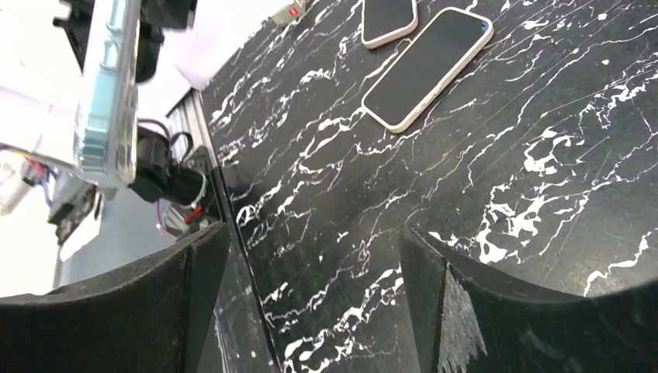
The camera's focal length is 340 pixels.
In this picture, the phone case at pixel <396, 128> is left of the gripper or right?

right

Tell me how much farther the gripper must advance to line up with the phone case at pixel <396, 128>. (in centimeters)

about 20.1 cm

